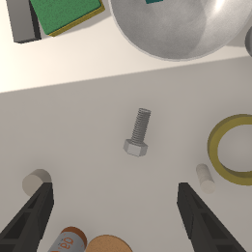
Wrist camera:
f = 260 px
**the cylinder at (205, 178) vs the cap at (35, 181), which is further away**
the cap

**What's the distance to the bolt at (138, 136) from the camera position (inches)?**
15.2 in

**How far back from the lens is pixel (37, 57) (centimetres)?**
41.1 cm

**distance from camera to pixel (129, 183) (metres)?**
0.428 m

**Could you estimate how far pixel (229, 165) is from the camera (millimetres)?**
396 mm

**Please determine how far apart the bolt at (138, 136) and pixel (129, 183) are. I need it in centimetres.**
9.0 cm

